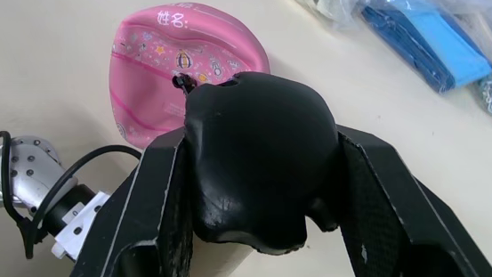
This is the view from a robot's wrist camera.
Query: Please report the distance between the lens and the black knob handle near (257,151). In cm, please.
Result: 7.5 centimeters.
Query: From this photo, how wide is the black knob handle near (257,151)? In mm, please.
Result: 33 millimeters.
